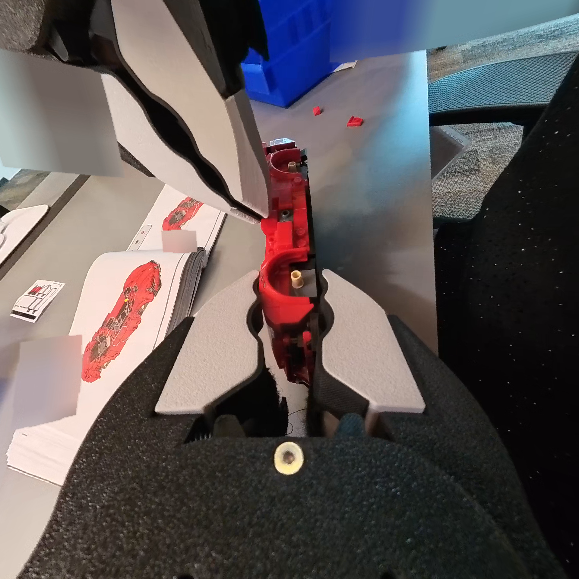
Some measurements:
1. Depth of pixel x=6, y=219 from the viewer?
roughly 47.6 centimeters
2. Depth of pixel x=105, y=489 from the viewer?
roughly 4.9 centimeters
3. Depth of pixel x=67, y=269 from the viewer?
roughly 31.5 centimeters
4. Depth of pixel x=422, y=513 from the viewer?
roughly 4.2 centimeters
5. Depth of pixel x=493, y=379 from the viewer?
roughly 13.1 centimeters
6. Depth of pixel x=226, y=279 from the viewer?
roughly 21.9 centimeters
